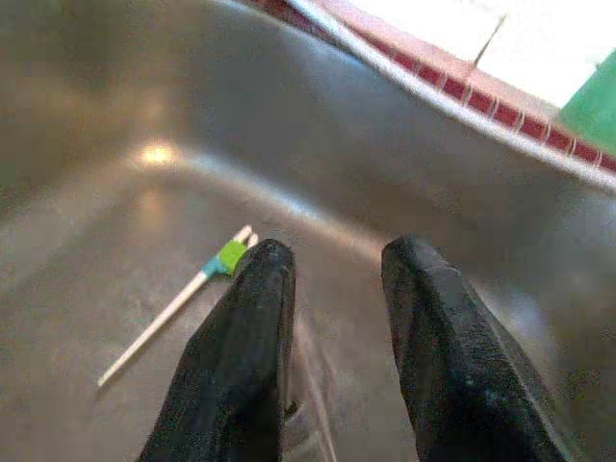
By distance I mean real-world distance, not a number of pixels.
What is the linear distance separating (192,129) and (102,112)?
0.066 metres

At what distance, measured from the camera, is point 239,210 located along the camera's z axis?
326mm

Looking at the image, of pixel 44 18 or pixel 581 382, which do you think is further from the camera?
pixel 581 382

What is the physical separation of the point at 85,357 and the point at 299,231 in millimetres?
178

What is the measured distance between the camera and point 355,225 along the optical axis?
329mm

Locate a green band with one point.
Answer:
(231,255)

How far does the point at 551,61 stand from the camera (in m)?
0.302

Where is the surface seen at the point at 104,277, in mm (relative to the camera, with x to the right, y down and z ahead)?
(-130, 33, 248)

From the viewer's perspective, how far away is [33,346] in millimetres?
209

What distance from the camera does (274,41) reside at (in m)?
0.265

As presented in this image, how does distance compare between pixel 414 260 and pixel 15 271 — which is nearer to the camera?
pixel 414 260

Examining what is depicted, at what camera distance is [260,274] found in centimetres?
7.6

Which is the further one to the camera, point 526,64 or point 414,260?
point 526,64

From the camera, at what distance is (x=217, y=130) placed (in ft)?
1.024

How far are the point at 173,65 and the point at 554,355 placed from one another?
1.138 ft

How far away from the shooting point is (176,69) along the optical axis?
276 millimetres

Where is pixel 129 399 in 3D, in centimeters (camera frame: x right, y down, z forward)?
(-9.7, 9.5, 21.1)

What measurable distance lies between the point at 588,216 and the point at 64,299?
33.7cm
